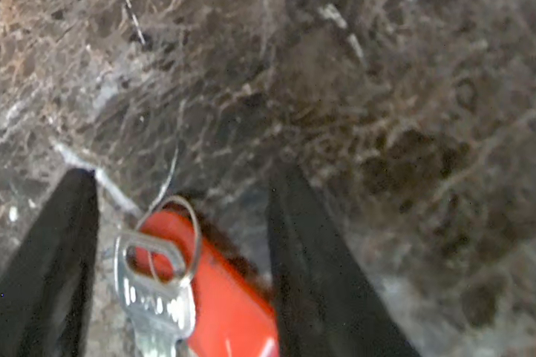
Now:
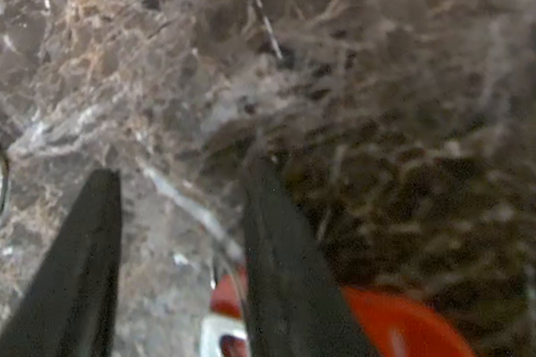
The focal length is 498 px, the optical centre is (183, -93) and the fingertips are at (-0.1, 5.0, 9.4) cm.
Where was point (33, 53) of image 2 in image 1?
out of view
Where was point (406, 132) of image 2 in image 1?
[220, 83]
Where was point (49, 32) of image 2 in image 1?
out of view
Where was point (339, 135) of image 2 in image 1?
[181, 93]
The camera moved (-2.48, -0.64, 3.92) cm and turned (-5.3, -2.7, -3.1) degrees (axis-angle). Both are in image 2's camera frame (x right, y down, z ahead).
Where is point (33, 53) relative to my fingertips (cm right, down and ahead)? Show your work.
Match in image 1: out of view, so can't triangulate
Depth by eye ≈ 13.7 cm
Right of the camera ≈ -4.1 cm
Down from the camera ≈ 3.8 cm
Offset = (right, down, depth) - fingertips = (-4.1, 3.8, 13.7) - (-0.1, 5.0, 9.4) = (-4.0, -1.2, 4.3) cm
Is that point where the fingertips would close? no
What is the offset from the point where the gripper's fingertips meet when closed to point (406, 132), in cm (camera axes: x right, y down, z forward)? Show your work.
Match in image 1: (220, 83)
Lens distortion: small
With the camera's turn undone = (220, 83) rotated by (5.3, 2.7, 3.1) degrees = (234, 36)
Parallax in x = 234 - 406 = -172 px
Pixels from centre = 234 - 183 = 51 px
Depth = (focal length * move right - pixels from centre * move ahead) / parallax = (498 * (-2.48) - 51 * 3.92) / (-172) = (-1235.04 - 199.92) / (-172) = -1434.96 / (-172) = 8.3 cm
Right of the camera ≈ 3.7 cm
Down from the camera ≈ 3.5 cm
Offset = (right, down, depth) - fingertips = (3.7, 3.5, 8.3) - (-0.1, 5.0, 9.4) = (3.8, -1.5, -1.1) cm
Is that point where the fingertips would close? no
